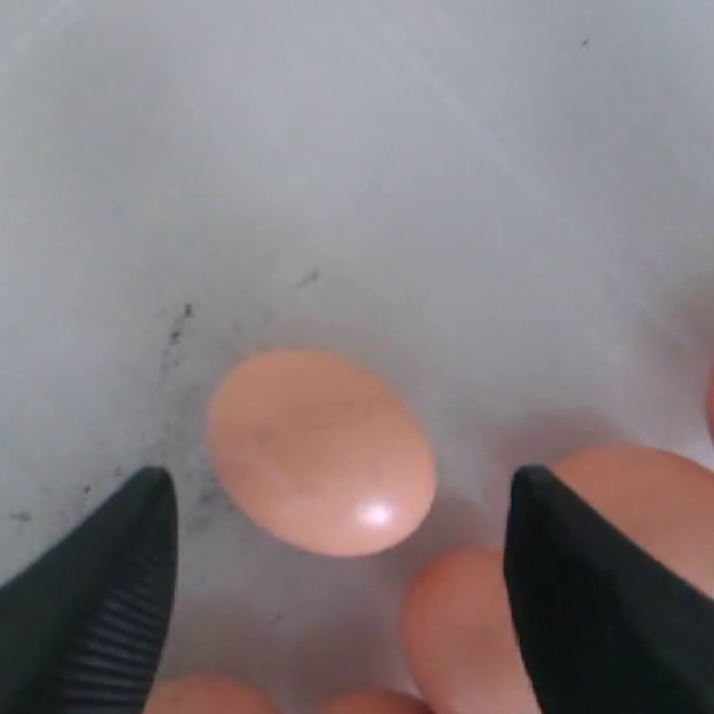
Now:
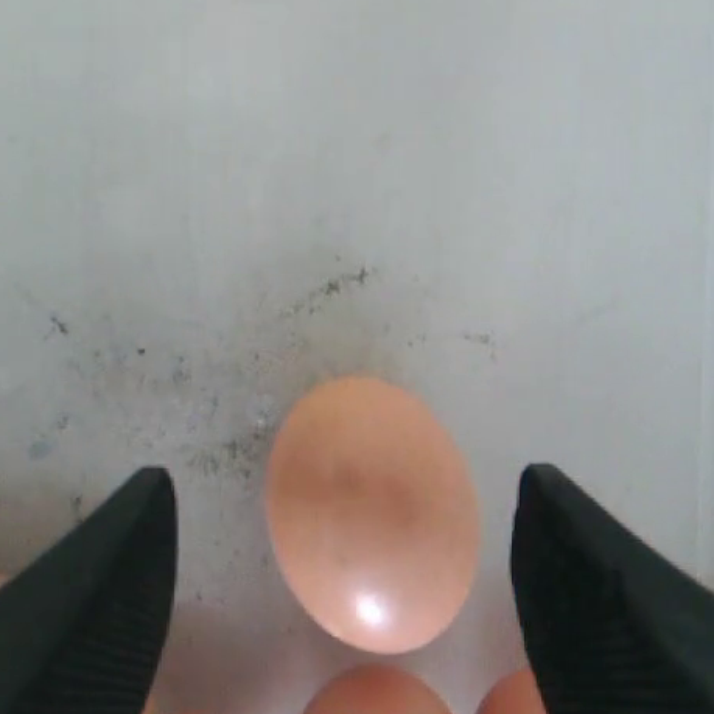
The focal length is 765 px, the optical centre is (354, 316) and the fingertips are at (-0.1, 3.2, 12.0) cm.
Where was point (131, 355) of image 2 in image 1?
[82, 495]
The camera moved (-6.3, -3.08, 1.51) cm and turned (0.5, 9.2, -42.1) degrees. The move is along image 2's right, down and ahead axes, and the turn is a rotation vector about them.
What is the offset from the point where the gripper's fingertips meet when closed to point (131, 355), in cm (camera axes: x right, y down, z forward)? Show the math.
In image 1: (82, 495)
Lens distortion: small
Without the rotation = (82, 495) rotated by (-0.5, -9.2, 42.1) degrees = (-114, 223)
Parallax in x = -114 − 131 = -245 px
Pixels from centre = -114 − 354 = -468 px
Depth = (focal length × move right − pixels from centre × move ahead) / parallax = (765 × (-6.3) − (-468) × 1.51) / (-245) = (-4819.5 − (-706.68)) / (-245) = -4112.82 / (-245) = 16.8 cm
Right of the camera = (x − centre x) × depth / focal length = (131 − 354) × 16.8 / 765 = -4.9 cm
Down from the camera = (y − centre y) × depth / focal length = (355 − 316) × 16.8 / 765 = 0.9 cm
From the fingertips = (right, down, depth) − fingertips = (-4.9, 0.9, 16.8) − (-0.1, 3.2, 12.0) = (-4.8, -2.3, 4.8) cm
Between the fingers? no
